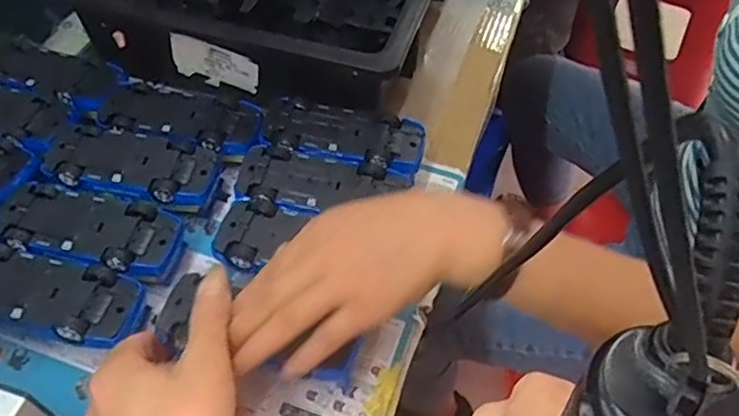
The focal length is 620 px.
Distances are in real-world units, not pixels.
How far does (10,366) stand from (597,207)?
2.569ft

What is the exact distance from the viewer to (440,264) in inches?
13.57

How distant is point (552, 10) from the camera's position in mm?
1301

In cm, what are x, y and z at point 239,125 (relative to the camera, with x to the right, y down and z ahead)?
(-10.5, -6.7, 50.6)

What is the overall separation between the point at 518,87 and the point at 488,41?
1.287 feet

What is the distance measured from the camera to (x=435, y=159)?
54.3cm

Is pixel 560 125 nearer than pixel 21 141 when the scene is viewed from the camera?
No

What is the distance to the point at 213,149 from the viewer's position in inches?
19.45

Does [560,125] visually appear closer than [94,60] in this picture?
No

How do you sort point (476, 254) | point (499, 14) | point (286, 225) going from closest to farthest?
point (476, 254), point (286, 225), point (499, 14)

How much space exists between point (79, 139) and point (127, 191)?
6.7cm

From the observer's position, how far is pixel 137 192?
1.530 ft

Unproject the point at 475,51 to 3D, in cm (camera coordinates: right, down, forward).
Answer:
(11.0, -16.1, 64.2)

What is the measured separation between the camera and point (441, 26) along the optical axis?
657mm

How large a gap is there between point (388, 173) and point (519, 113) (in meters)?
0.627

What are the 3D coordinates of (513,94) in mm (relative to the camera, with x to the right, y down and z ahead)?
(240, -190, 1040)

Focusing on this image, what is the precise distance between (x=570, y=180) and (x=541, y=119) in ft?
0.424

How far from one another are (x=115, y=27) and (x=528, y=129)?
2.309ft

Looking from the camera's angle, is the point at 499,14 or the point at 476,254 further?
the point at 499,14

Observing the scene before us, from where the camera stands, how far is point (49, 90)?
1.732ft

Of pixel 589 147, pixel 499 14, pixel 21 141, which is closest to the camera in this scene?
pixel 21 141

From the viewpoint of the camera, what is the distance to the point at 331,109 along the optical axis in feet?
1.697

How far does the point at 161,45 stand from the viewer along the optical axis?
54.3cm
